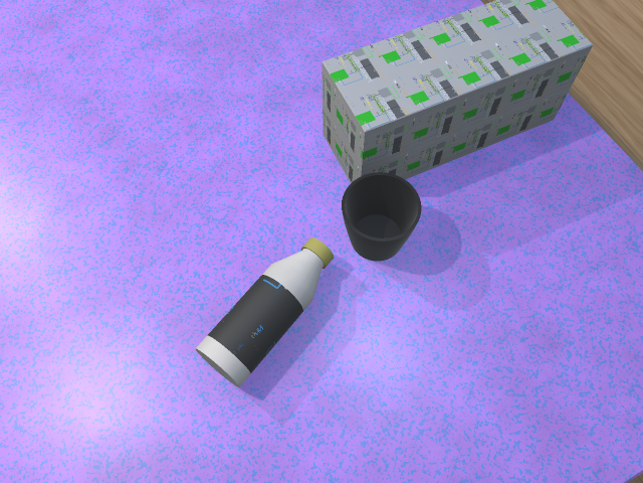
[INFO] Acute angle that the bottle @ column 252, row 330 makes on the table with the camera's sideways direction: 52 deg
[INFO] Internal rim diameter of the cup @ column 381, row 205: 69 millimetres
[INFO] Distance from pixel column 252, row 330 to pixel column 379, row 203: 190 millimetres
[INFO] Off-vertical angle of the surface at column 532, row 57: 90 deg
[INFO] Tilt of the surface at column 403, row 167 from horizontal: 90 deg
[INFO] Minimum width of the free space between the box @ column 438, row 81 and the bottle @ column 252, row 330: 81 millimetres
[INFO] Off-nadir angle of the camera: 27 deg
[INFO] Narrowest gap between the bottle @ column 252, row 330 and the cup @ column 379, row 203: 23 millimetres
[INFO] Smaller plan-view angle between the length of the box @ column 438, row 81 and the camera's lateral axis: 25 deg
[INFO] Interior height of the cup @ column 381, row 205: 60 millimetres
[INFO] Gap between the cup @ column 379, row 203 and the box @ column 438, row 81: 12 millimetres
